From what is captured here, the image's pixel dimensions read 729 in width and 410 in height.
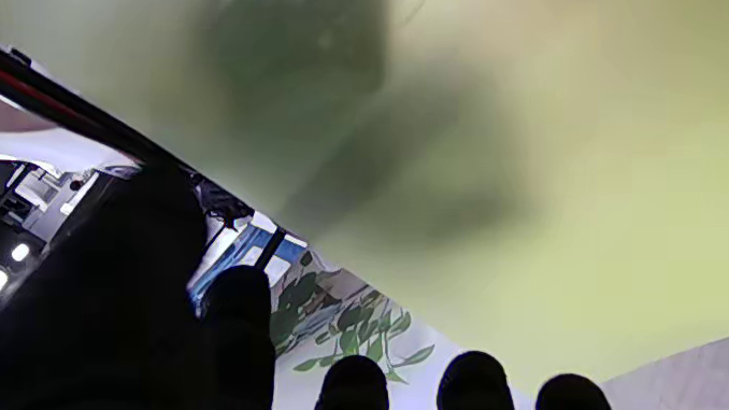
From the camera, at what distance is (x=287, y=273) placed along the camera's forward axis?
0.990m

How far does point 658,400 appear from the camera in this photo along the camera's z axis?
550 millimetres

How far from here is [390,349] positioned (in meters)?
0.698

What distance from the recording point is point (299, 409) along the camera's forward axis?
0.725m

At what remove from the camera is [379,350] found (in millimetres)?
704
